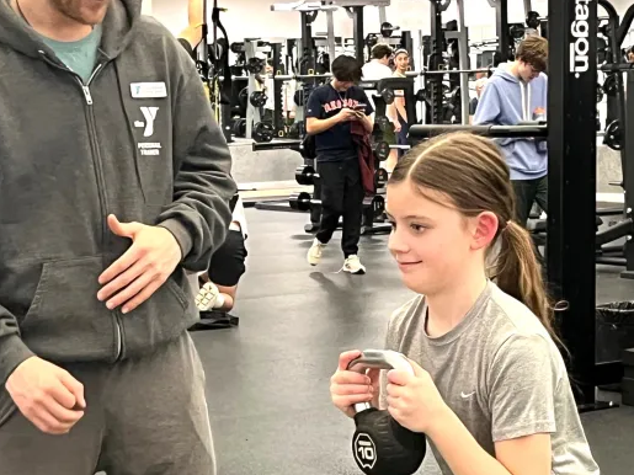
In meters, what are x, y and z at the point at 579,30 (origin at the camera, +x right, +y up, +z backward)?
(1.00, 0.79, -6.02)

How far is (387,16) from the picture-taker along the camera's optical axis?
2171 centimetres

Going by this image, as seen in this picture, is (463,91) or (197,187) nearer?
(197,187)

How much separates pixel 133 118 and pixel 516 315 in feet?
2.42

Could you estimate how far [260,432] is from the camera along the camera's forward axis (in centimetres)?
600

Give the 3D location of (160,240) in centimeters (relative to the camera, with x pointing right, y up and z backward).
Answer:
(-24, 0, -234)

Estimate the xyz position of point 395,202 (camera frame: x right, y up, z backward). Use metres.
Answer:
(0.10, 0.05, -2.02)

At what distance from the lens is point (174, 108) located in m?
2.50

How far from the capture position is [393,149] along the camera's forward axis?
14.2m

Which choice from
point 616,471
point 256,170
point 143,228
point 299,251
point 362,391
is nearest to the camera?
point 362,391

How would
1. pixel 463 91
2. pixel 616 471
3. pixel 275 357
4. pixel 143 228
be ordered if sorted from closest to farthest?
pixel 143 228
pixel 616 471
pixel 275 357
pixel 463 91

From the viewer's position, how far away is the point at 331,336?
27.1 feet

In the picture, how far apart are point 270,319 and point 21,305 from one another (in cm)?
655

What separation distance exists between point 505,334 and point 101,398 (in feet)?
2.37

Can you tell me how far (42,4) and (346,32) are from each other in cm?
2002

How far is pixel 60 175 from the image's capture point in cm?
234

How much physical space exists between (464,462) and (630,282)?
8487 millimetres

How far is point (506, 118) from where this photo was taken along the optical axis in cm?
859

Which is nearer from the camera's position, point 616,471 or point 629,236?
point 616,471

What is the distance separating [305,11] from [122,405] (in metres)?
15.0

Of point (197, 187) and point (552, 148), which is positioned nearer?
point (197, 187)

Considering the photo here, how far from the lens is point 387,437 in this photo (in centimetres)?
195

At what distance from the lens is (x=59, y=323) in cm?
234
